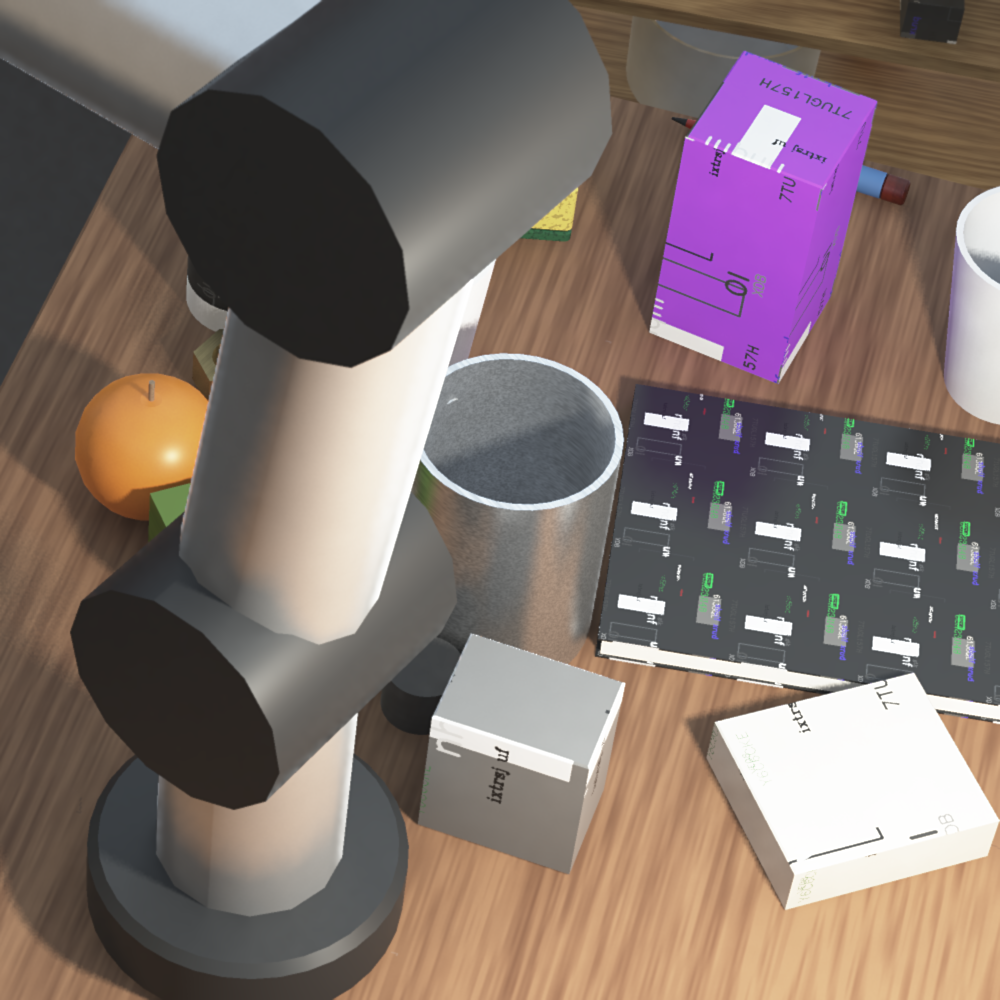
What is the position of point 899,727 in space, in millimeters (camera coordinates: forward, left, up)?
(1375, -160, -91)

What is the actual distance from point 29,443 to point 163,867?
0.840 feet

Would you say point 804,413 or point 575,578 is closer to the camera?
point 575,578

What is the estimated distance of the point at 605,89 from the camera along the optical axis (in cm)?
101.3

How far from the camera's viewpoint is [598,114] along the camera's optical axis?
101.4cm

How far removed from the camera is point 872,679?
1.408 m

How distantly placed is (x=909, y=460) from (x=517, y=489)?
7.19 inches

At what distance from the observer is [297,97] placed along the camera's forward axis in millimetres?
952

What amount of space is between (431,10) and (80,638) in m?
0.301

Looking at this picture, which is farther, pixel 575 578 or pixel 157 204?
pixel 157 204

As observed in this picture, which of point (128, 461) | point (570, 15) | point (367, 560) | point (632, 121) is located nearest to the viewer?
point (570, 15)

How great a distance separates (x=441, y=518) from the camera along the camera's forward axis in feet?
4.394

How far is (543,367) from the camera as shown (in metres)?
1.376

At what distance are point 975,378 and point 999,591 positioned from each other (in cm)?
11.4

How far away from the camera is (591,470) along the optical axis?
139.3 cm

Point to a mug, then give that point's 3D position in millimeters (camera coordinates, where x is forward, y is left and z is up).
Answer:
[521, 458], at (1417, -9, 17)

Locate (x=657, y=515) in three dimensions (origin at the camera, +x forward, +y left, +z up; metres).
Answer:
(1.457, -0.067, -0.007)

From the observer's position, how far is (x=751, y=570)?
144.2 centimetres
